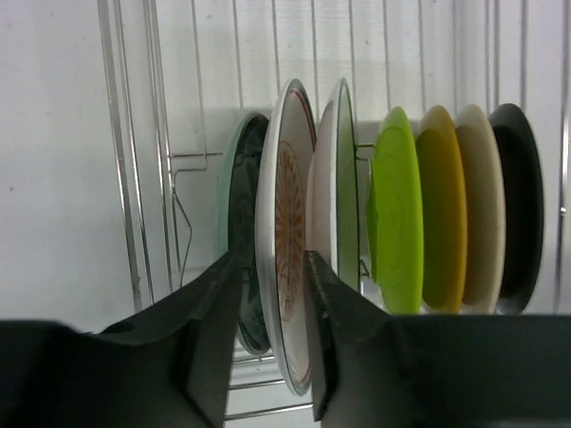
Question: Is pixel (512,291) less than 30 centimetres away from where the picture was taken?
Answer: Yes

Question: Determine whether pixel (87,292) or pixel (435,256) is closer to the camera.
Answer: Pixel (435,256)

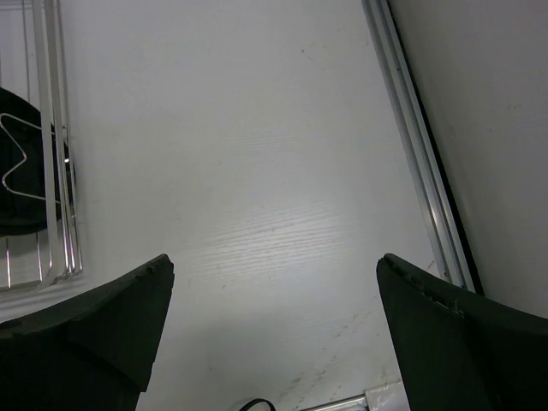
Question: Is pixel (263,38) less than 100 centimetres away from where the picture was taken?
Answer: Yes

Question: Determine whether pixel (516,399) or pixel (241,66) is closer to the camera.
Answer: Pixel (516,399)

